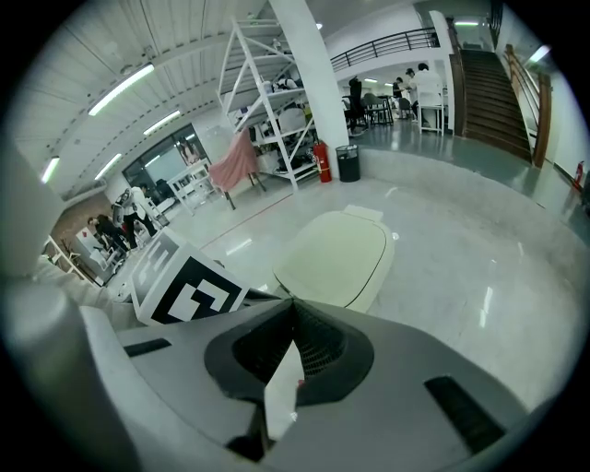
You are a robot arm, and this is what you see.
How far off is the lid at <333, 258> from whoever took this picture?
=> The camera is 26.4 cm from the lid at <333, 258>.
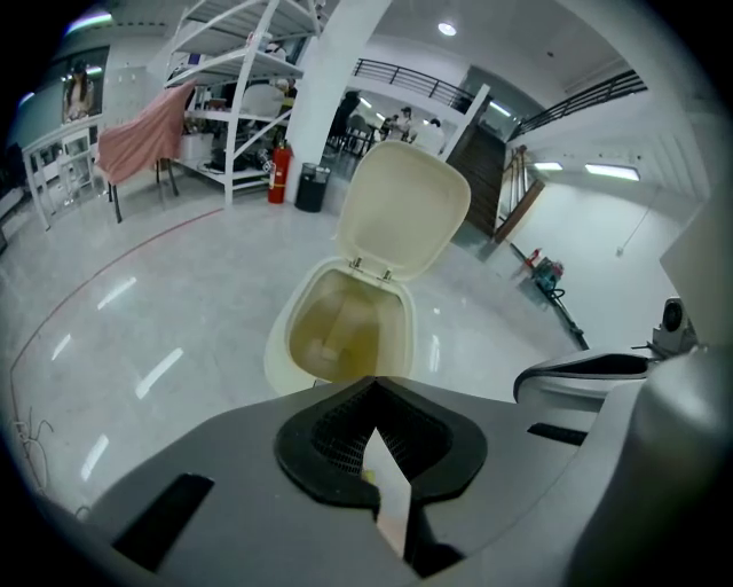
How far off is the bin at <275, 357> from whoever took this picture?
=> The camera is 17.8 cm from the bin at <275, 357>.
